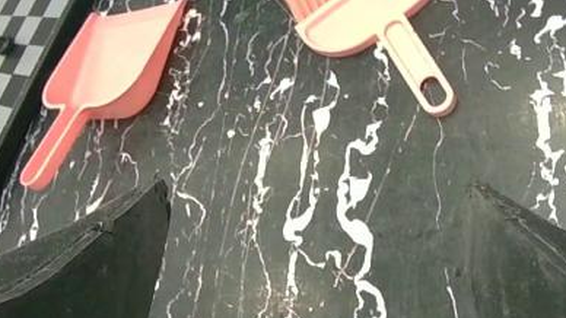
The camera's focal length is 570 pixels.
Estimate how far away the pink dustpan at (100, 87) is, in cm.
54.0
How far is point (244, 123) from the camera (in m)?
0.432
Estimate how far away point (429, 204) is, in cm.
32.8
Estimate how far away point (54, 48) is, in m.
0.600
